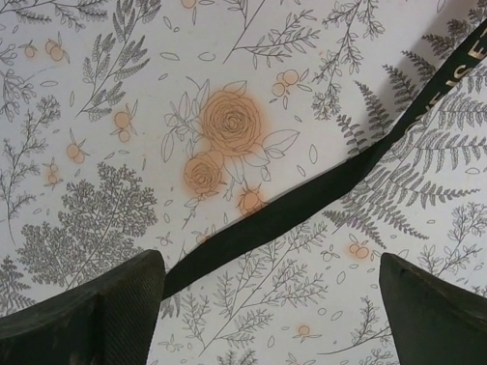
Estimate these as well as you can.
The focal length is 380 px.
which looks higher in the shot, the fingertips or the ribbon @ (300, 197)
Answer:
The ribbon @ (300, 197).
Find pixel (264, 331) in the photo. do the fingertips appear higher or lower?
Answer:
Higher.
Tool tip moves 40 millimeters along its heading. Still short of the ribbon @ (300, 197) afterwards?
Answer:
Yes.
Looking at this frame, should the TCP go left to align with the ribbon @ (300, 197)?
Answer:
No.
